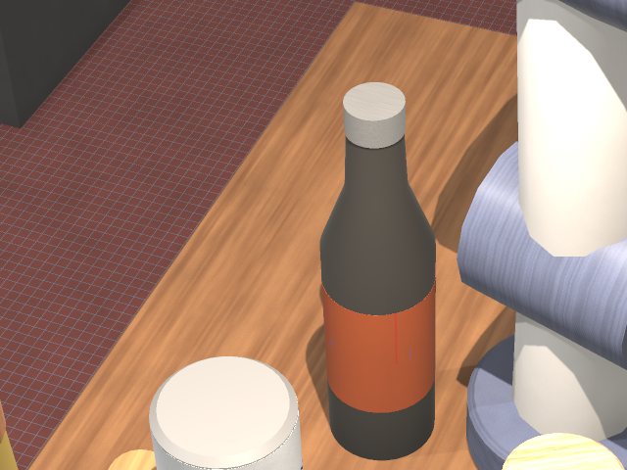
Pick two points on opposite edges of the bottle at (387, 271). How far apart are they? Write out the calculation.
Actual span: about 5.9 cm
Edges: (321, 271), (435, 271)
Span in pixels = 435 - 321 = 114 px
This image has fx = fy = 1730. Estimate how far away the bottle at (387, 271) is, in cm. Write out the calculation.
Distance from the camera = focal length * actual span / span in pixels = 1730 * 5.9 / 114 = 89.5 cm
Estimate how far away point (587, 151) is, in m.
0.781
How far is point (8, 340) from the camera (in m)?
2.344
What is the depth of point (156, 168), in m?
2.596
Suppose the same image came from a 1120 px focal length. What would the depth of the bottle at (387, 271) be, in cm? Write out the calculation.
Distance from the camera = focal length * actual span / span in pixels = 1120 * 5.9 / 114 = 58.0 cm
